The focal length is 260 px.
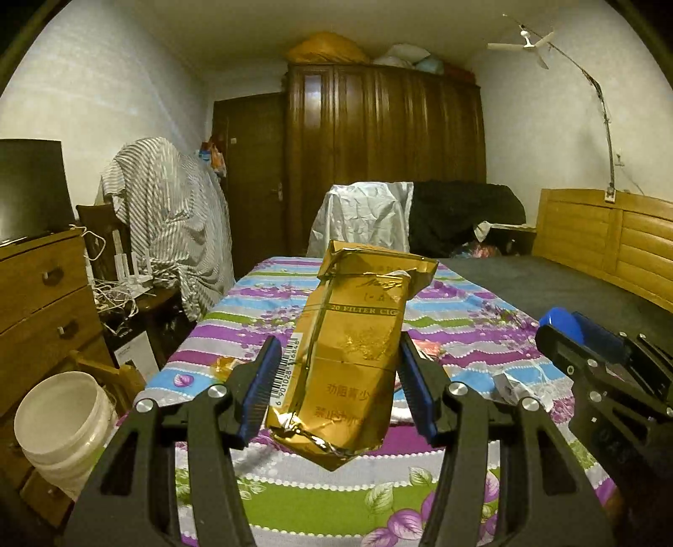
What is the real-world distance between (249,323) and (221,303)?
177 mm

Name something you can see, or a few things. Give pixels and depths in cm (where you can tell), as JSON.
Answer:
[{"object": "white bucket", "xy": [63, 425]}, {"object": "gold cigarette pack", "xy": [348, 358], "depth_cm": 9.6}]

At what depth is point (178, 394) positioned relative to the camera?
1.086ft

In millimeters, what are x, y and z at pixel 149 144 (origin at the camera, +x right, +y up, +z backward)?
(-1108, 785, -1046)

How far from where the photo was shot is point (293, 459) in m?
0.25

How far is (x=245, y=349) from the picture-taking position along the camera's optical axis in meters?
0.51

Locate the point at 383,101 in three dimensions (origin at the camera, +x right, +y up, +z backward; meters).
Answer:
(0.397, 1.593, -1.905)

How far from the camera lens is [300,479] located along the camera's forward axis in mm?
221

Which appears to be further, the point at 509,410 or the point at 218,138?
the point at 218,138

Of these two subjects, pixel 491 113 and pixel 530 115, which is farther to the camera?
pixel 491 113

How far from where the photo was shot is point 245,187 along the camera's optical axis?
2471 millimetres

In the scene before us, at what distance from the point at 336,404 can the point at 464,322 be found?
2.147 ft

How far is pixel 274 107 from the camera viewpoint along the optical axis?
7.407 ft

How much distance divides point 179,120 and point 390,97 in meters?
1.94

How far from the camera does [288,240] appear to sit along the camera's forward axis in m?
2.27

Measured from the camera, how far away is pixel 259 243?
2630 mm

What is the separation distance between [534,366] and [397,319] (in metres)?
0.52
